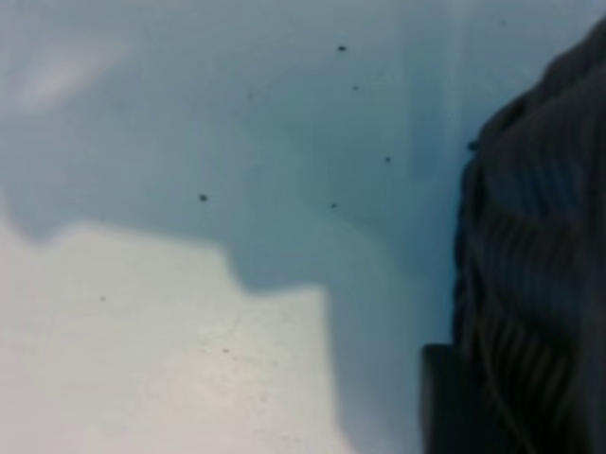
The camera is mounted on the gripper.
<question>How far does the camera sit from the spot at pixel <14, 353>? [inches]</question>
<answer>Roughly 5.5 in from the viewpoint.</answer>
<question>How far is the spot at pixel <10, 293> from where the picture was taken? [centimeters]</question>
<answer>Close to 13.5 cm.</answer>
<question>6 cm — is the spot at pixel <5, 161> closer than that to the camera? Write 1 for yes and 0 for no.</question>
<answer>0</answer>
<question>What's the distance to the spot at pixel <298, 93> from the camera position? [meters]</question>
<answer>0.134 m.</answer>
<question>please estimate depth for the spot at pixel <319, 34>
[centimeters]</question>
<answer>Estimated at 13.0 cm.</answer>
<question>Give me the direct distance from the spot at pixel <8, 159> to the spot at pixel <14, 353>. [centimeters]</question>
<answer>Straight line: 5.6 cm.</answer>
